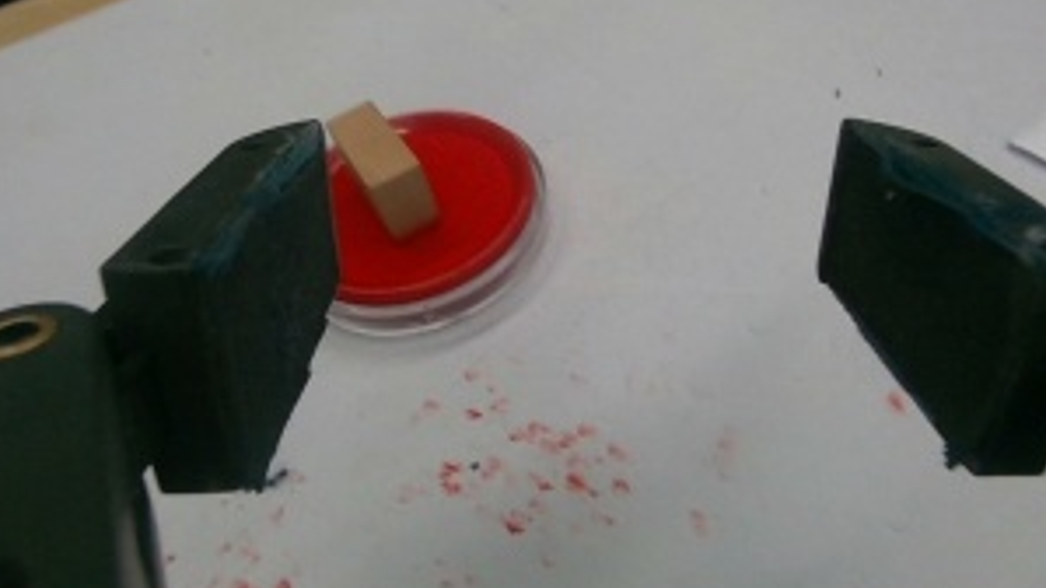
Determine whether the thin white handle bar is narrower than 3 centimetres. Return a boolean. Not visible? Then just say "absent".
absent

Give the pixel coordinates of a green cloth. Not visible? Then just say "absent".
absent

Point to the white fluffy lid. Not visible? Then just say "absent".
absent

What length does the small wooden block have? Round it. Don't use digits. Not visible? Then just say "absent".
Four centimetres

